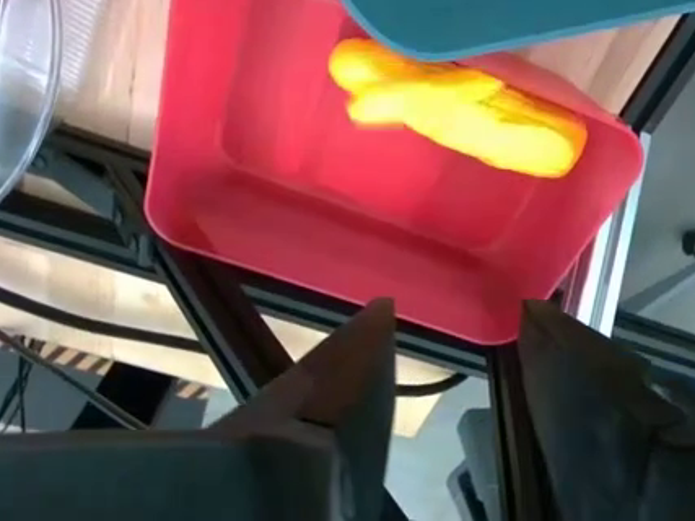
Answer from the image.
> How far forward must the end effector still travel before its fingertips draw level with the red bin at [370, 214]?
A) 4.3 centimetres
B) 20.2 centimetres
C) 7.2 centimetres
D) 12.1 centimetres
B
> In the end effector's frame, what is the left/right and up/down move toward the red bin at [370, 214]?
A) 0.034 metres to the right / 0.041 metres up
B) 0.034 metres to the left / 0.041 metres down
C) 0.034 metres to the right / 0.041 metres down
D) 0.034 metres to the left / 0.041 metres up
B
